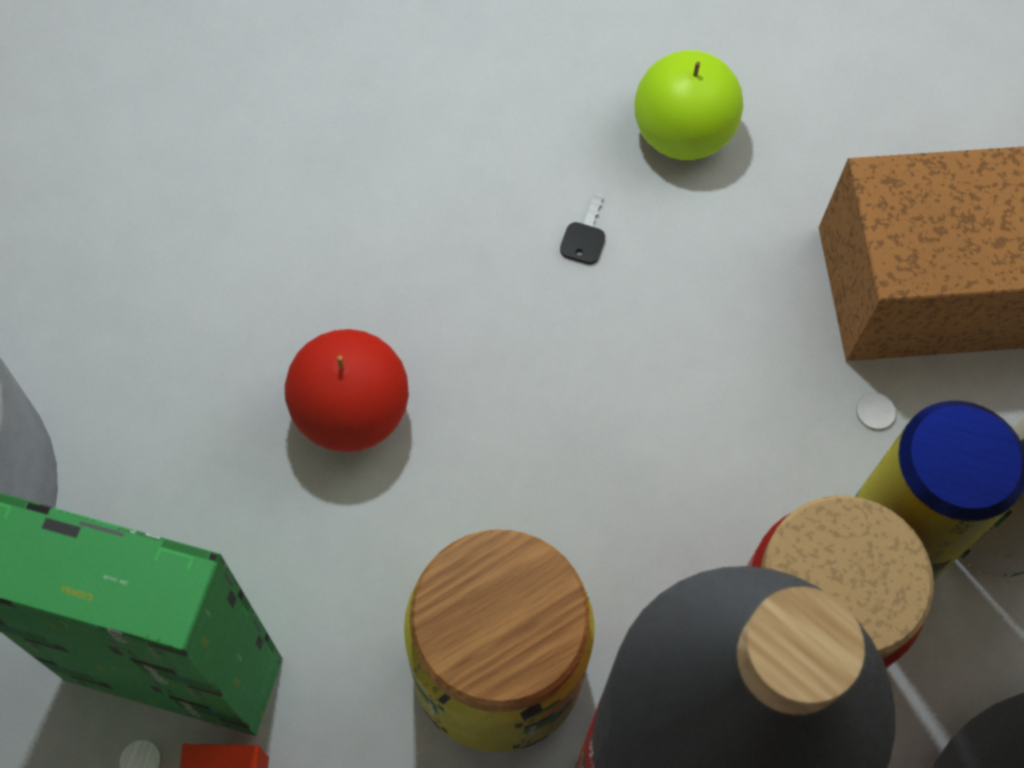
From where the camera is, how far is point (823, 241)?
2.482ft

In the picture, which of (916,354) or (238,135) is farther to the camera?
(238,135)

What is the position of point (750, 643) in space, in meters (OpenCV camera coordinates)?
(0.061, 0.066, 0.355)

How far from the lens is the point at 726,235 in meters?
0.763

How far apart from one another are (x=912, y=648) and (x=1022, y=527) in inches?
3.42

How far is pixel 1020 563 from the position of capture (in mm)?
660

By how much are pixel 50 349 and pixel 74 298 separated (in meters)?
0.031

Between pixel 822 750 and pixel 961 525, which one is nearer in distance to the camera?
pixel 822 750

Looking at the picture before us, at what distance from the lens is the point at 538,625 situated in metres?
0.571

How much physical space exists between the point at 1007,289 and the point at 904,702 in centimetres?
20.4

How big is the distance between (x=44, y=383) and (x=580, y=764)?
13.71 inches

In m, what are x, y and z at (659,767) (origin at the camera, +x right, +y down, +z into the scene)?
(0.043, 0.112, 0.407)

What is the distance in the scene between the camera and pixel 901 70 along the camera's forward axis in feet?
2.656

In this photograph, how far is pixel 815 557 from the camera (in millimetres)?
555

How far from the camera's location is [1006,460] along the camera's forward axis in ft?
1.860

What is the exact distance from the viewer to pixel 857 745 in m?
0.395
